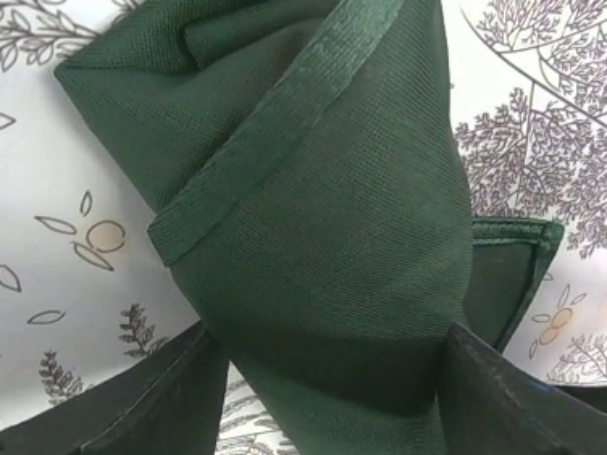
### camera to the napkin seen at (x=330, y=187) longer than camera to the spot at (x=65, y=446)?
Yes

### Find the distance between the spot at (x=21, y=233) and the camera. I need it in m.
0.118 m

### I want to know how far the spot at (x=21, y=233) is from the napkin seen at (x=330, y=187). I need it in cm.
5.7 cm

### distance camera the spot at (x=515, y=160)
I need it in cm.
16.5 cm

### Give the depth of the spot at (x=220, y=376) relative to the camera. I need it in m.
0.146 m

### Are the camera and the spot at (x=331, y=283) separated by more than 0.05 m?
Yes

